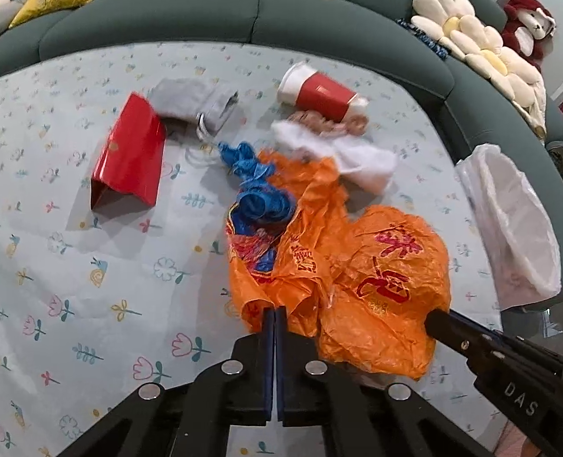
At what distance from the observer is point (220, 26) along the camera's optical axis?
1.819 ft

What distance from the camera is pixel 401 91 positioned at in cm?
36.7

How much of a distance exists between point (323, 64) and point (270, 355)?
1.278 feet

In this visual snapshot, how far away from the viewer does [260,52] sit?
32.1cm

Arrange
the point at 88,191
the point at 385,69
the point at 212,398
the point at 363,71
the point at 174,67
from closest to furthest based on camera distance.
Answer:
the point at 212,398 < the point at 88,191 < the point at 174,67 < the point at 363,71 < the point at 385,69

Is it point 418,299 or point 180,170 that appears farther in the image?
point 180,170

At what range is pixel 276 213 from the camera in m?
0.170

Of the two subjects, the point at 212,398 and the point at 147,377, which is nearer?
the point at 212,398

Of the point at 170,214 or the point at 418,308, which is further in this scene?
the point at 170,214

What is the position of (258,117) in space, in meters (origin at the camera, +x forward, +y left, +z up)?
(0.250, 0.022, 0.110)

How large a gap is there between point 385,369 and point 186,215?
0.552 ft

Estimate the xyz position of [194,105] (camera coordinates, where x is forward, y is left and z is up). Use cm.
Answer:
(20.9, 7.5, 10.9)

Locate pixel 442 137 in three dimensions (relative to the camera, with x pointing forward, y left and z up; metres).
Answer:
(0.801, -0.578, 0.337)

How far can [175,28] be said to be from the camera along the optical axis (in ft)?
1.737

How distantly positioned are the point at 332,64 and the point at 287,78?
0.174 m

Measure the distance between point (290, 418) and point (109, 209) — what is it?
187 mm

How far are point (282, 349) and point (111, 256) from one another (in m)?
0.140

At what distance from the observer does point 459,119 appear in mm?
678

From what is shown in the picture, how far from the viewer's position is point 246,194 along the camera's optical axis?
167 mm

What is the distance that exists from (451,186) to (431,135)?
0.089 metres

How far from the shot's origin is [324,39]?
23.87 inches

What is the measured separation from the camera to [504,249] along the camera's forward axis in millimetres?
236

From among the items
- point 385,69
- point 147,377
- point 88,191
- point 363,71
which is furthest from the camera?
point 385,69
